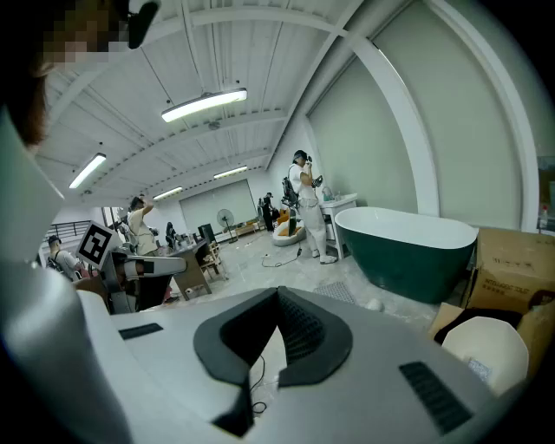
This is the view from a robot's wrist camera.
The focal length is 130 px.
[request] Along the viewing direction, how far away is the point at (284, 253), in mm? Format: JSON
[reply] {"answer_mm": 2496}
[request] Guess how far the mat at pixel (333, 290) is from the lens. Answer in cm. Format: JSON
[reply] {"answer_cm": 117.2}
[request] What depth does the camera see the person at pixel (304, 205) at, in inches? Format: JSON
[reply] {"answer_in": 65.8}
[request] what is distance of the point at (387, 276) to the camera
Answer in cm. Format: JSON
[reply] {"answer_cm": 83.5}
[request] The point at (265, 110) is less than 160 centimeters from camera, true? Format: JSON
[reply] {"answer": false}
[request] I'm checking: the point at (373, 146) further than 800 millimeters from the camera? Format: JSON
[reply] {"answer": true}
